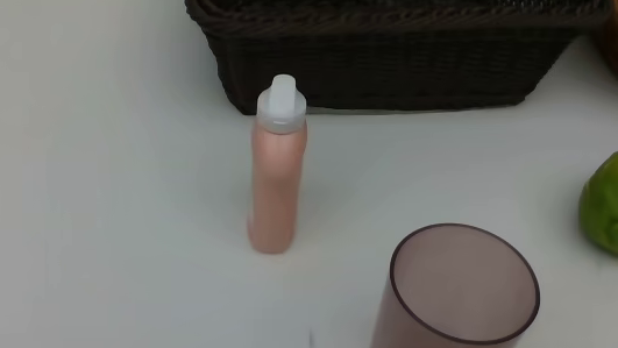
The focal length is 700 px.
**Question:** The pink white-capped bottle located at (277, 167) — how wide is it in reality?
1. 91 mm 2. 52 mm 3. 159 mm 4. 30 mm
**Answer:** 4. 30 mm

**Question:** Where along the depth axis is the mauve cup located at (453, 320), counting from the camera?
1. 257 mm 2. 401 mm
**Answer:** 2. 401 mm

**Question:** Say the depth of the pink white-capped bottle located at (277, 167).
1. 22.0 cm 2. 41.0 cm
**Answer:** 2. 41.0 cm

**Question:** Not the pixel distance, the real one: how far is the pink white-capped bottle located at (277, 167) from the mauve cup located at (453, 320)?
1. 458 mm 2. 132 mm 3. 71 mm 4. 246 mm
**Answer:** 2. 132 mm

